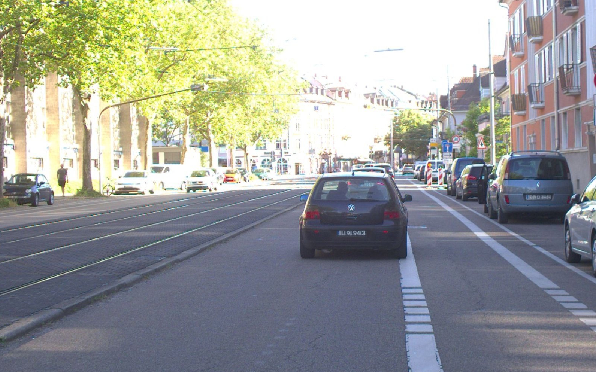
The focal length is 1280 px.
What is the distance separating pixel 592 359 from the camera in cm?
1014

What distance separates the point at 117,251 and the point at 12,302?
25.0 ft

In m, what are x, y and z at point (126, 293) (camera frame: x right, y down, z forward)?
(-1.99, 1.24, 15.00)

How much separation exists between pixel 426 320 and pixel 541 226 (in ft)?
59.1

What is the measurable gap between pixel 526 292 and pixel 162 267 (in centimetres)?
527

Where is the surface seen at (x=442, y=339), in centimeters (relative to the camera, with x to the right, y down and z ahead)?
(126, 133, 1122)

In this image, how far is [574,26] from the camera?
5261cm

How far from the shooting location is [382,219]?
19366 mm

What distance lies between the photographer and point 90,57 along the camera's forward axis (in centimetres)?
5874

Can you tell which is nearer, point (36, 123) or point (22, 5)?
point (22, 5)

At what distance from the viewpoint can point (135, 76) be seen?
235ft

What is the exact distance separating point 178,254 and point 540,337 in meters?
9.81

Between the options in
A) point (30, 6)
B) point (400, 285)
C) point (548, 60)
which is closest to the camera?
point (400, 285)

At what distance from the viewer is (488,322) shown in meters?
12.4

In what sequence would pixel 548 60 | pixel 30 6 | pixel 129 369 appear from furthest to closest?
pixel 548 60 → pixel 30 6 → pixel 129 369

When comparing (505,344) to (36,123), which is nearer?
(505,344)

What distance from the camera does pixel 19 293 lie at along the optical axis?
14076 mm

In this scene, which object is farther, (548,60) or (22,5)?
(548,60)

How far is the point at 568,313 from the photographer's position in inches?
518

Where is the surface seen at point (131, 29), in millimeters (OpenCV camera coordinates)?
(-6949, -6498, 53667)

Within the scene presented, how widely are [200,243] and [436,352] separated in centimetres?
1288

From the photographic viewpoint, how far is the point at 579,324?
40.1 feet

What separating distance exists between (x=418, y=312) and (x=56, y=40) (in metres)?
43.5
